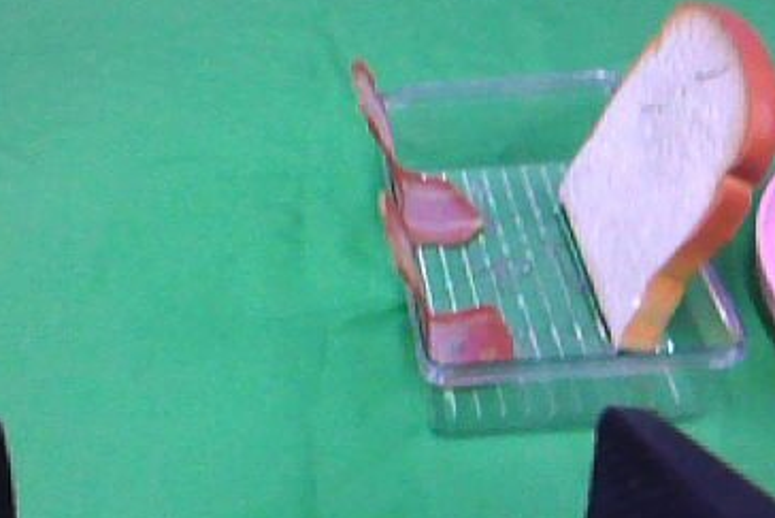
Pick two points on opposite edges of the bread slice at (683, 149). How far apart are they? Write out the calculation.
Actual span ≈ 13.8 cm
Edges: (593, 286), (759, 36)
Apparent span = √((759 − 593)² + (286 − 36)²) = 300 px
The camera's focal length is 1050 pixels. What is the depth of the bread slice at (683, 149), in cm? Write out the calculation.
Depth = focal length × actual span / apparent span = 1050 × 13.8 / 300 = 48.3 cm
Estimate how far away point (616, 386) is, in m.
0.44
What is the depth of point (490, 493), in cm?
43.7
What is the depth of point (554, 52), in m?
0.66
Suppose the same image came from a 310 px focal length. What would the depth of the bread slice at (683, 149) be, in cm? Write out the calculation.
Depth = focal length × actual span / apparent span = 310 × 13.8 / 300 = 14.3 cm
